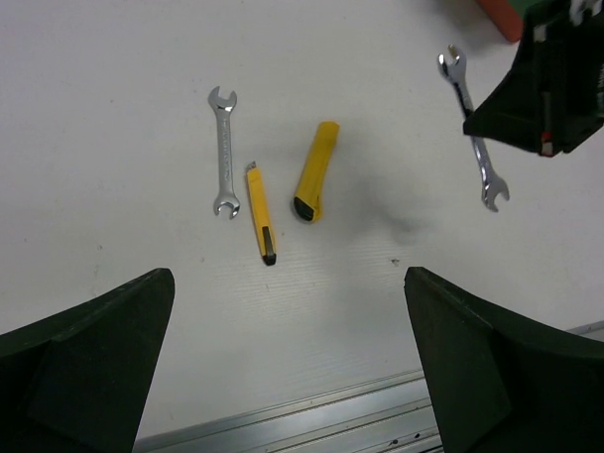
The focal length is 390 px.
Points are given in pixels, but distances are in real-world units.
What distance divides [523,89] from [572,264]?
319 mm

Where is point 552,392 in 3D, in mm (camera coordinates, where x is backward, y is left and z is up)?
(-61, -40, -27)

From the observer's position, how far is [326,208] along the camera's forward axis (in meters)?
0.419

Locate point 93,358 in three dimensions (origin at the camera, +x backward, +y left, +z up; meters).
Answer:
(-0.094, 0.051, -0.032)

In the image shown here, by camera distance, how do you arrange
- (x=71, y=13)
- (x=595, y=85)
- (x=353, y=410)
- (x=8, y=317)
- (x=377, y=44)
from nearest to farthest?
(x=595, y=85) → (x=8, y=317) → (x=353, y=410) → (x=71, y=13) → (x=377, y=44)

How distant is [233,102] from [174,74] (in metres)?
0.069

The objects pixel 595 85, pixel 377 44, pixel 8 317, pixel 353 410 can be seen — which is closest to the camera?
pixel 595 85

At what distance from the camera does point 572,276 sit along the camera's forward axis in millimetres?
485

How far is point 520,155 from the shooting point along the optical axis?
518 mm

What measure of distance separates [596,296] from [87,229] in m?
0.594

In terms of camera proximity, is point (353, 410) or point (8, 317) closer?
point (8, 317)

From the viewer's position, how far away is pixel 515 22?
1.797 feet

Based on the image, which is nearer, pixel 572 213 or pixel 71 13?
pixel 71 13

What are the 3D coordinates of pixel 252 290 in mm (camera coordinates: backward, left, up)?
(-374, 48, -62)

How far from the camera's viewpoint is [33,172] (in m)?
0.350

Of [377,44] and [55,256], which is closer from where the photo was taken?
[55,256]

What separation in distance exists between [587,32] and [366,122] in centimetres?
25.4

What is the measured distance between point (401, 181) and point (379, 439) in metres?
0.275

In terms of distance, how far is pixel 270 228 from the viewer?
0.389 meters

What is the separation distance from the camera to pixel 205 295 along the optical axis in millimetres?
361

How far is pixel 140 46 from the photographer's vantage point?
1.352 feet

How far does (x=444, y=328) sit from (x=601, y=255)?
1.761 feet

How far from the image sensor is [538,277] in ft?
1.543
